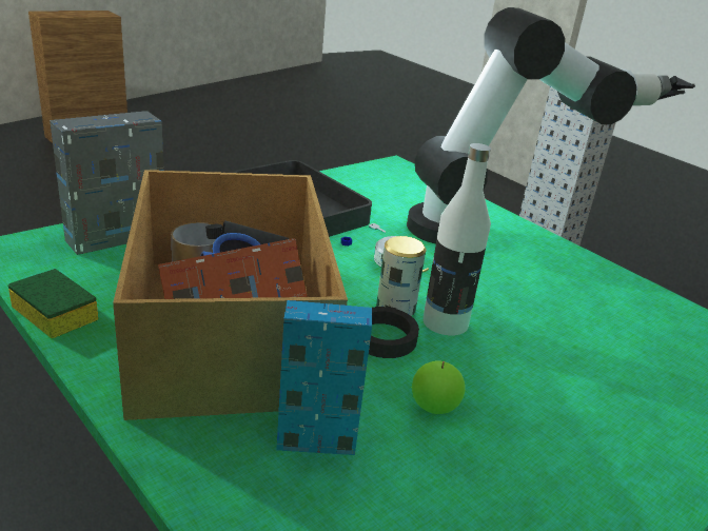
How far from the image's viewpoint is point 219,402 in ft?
2.786

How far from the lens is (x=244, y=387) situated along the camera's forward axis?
843 mm

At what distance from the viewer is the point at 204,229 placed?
1.110 m

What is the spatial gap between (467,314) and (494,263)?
0.863ft

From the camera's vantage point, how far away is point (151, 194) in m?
1.090

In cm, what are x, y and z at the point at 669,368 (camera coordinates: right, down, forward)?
(50.1, 16.3, 103.3)

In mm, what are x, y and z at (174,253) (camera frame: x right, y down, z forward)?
(-277, -19, 1060)

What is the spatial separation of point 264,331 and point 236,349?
0.041 m

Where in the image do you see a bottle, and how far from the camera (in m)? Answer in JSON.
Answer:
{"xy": [459, 251], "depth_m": 0.982}

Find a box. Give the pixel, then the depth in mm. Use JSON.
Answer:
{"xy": [322, 376], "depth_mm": 757}

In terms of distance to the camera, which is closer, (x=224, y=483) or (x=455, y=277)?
(x=224, y=483)

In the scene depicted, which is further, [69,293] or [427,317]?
[427,317]

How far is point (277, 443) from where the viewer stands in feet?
2.647

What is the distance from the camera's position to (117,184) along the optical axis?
1148 mm

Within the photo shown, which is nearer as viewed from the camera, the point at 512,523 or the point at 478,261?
the point at 512,523

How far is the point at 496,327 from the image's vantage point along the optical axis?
3.575ft

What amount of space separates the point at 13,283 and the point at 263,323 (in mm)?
433

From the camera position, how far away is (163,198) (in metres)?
1.097

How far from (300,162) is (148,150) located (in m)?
0.424
